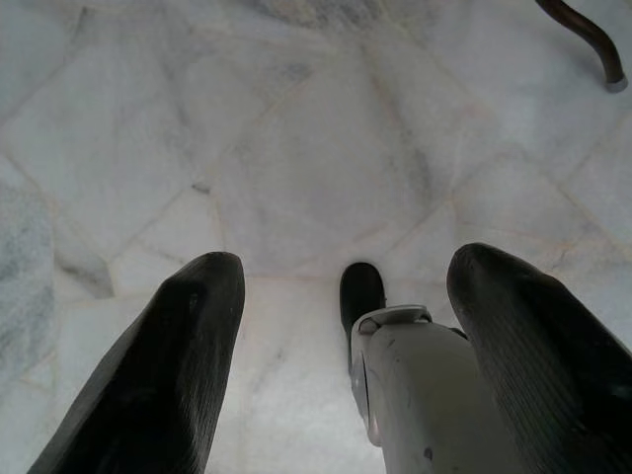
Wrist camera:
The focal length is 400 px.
1. Tell me the distance from the viewpoint to the pale marble floor located at (295, 148). (in cm)
66.5 centimeters.
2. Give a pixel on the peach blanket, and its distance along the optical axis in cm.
I can't spot any peach blanket.
3. Where along the depth axis is the point at (285, 101), counting from the camera, in cm?
67.1 centimeters.
